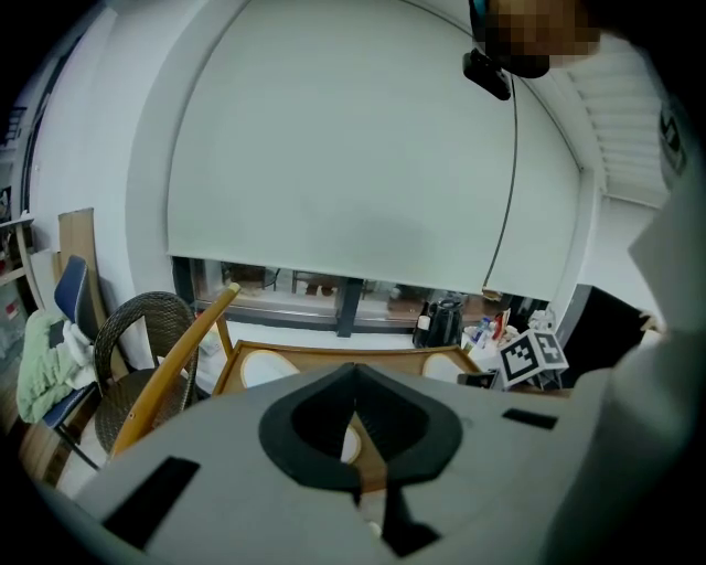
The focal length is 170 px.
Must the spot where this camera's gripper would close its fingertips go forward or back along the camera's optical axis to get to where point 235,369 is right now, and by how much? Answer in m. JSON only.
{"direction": "forward", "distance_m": 0.177}

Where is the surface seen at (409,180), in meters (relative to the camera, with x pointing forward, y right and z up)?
(0.617, 0.241, 0.422)

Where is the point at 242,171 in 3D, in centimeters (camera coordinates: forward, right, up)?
(49.4, -41.5, 41.4)

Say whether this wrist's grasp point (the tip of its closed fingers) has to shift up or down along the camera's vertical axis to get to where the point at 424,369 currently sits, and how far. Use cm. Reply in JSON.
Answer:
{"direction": "down", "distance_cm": 17.8}

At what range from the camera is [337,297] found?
0.991m

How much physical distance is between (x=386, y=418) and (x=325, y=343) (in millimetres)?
801

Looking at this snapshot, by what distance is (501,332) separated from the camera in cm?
103.7

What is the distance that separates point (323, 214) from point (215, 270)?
923 mm

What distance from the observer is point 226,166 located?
471 mm

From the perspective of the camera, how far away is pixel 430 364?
39.6cm

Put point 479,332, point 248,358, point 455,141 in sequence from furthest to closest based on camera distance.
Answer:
point 479,332, point 455,141, point 248,358

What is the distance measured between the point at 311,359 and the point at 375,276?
0.471m

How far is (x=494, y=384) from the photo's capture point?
184 millimetres

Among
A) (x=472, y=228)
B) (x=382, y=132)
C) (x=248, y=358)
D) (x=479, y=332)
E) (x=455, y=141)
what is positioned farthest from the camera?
(x=479, y=332)

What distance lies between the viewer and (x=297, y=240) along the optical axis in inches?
24.67

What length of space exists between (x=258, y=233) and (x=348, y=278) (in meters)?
0.430

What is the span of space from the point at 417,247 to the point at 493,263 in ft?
2.019

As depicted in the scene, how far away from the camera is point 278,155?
50.0 cm

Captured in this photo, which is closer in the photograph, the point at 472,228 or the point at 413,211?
the point at 413,211

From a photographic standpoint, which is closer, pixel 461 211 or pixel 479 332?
pixel 461 211

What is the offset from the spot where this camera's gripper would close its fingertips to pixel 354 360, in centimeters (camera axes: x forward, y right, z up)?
(28.4, -0.2, -14.6)

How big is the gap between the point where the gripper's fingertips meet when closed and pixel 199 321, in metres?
0.280

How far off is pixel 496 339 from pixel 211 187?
201.0 centimetres

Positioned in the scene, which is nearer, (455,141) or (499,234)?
(455,141)

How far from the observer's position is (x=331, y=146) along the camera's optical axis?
1.715ft

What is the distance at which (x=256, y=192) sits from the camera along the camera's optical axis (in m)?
0.535

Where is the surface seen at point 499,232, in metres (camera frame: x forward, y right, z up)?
(0.791, 0.884, 0.294)
